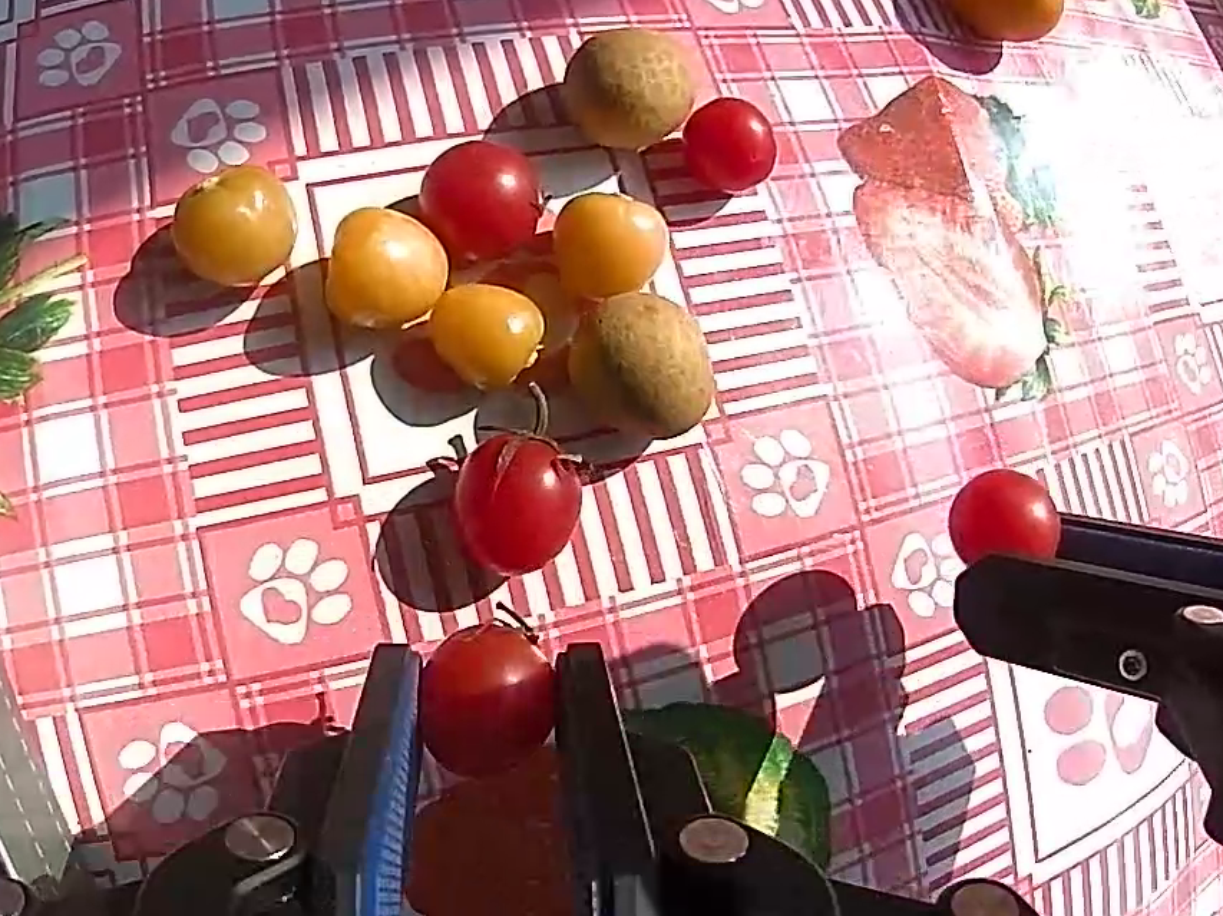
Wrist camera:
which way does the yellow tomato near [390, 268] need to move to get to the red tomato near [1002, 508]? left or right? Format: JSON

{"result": "right"}

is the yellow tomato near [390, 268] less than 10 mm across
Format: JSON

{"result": false}

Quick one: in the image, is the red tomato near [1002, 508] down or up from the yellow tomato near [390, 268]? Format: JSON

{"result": "down"}

